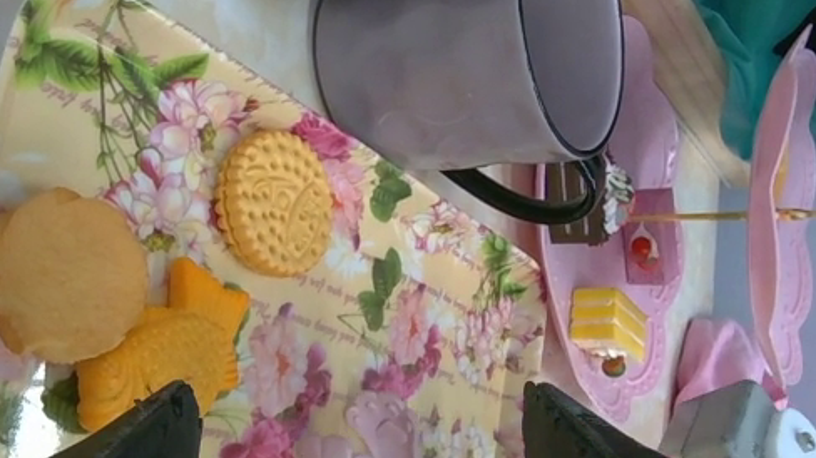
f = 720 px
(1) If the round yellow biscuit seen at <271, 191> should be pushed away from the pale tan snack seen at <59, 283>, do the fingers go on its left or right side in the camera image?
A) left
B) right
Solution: A
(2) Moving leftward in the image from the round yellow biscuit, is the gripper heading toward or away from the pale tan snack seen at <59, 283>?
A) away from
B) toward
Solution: B
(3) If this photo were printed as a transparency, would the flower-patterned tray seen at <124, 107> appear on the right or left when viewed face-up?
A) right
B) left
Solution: B
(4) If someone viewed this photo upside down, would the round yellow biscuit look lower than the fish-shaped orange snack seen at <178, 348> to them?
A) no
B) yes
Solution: B
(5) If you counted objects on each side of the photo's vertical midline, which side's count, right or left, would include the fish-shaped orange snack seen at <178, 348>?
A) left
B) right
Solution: A
